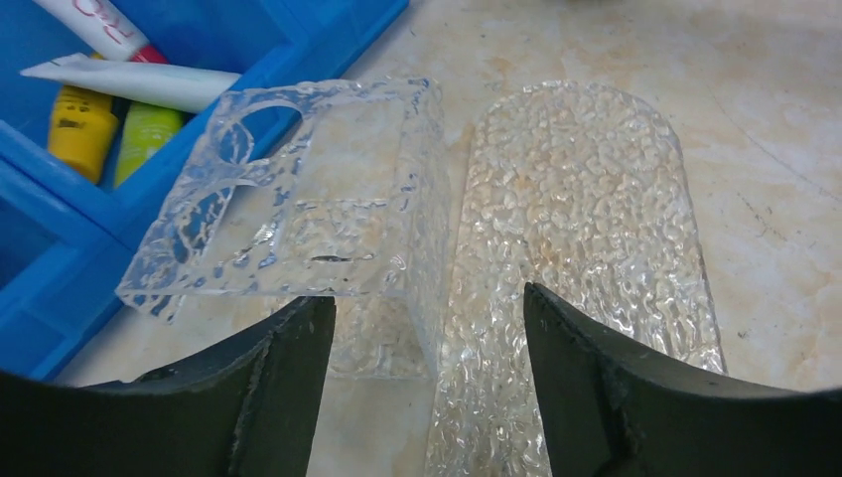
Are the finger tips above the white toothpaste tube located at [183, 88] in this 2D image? no
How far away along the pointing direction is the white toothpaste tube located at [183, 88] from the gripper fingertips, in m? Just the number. 0.168
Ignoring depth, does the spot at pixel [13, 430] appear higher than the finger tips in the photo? no
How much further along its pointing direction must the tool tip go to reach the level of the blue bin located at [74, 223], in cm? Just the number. 3.9
